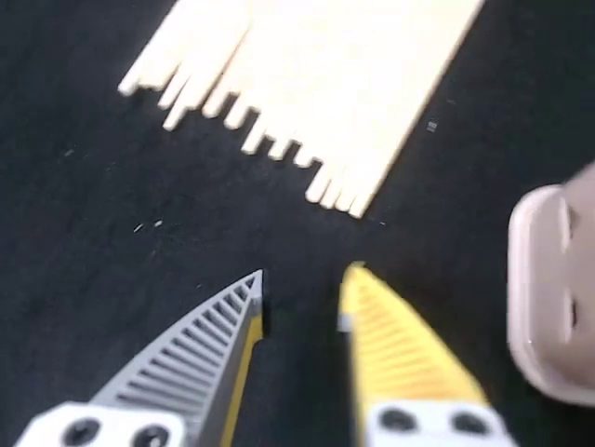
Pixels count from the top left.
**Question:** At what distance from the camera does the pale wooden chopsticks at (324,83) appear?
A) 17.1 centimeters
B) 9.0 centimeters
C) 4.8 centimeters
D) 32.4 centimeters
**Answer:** A)

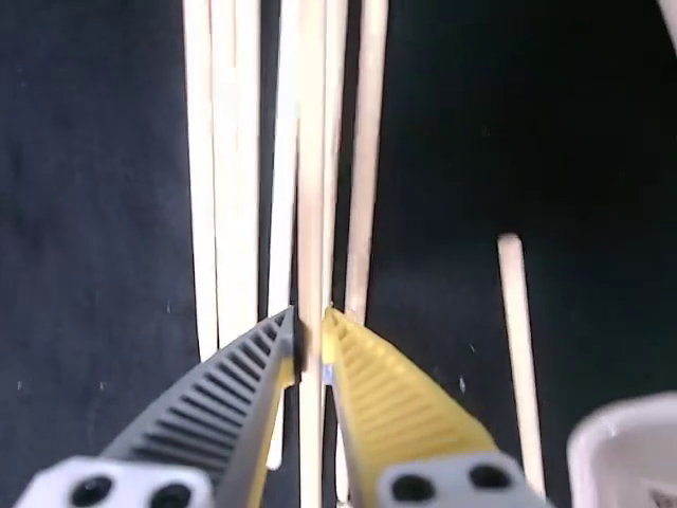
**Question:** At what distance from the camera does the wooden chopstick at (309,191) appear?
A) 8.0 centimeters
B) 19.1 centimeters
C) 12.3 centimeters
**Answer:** C)

